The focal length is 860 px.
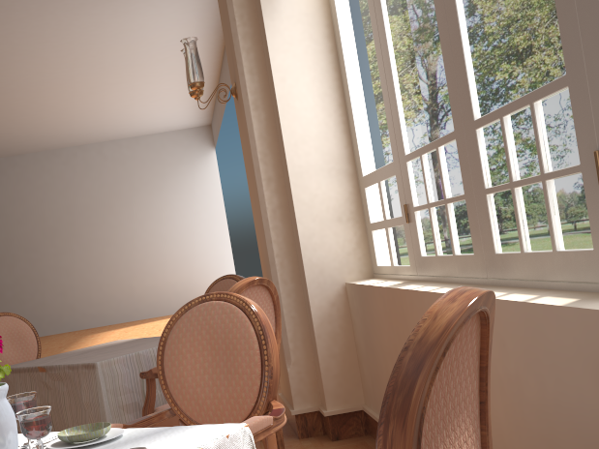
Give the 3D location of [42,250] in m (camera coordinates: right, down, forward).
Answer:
(-5.63, 0.55, 18.40)

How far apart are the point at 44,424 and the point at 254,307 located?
1.00 meters

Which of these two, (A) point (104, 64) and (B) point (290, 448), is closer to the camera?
(B) point (290, 448)

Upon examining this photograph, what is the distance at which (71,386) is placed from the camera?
3658mm

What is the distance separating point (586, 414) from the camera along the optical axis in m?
1.87

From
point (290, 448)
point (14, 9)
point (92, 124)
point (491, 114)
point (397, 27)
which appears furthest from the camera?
point (92, 124)

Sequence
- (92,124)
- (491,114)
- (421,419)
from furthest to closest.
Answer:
(92,124) → (491,114) → (421,419)

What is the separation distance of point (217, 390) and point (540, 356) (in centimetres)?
86

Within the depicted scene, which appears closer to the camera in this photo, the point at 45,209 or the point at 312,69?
the point at 312,69

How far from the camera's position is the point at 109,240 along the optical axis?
1860cm

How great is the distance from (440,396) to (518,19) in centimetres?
144

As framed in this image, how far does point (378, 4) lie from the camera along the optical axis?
3579 millimetres

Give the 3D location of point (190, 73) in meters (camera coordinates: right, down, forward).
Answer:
(-0.60, -0.83, 4.74)

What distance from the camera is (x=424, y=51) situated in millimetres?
3121

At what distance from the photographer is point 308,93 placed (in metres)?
4.47

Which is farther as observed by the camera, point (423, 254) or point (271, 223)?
point (271, 223)

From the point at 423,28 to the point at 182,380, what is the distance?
1.52m

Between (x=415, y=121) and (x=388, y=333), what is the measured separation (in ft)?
2.95

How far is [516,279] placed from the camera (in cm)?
256

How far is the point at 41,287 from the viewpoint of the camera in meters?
18.4

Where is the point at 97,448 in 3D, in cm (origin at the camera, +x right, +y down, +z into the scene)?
(-41, 46, 171)

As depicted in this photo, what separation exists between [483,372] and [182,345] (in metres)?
1.25

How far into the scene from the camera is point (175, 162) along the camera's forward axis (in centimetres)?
1888
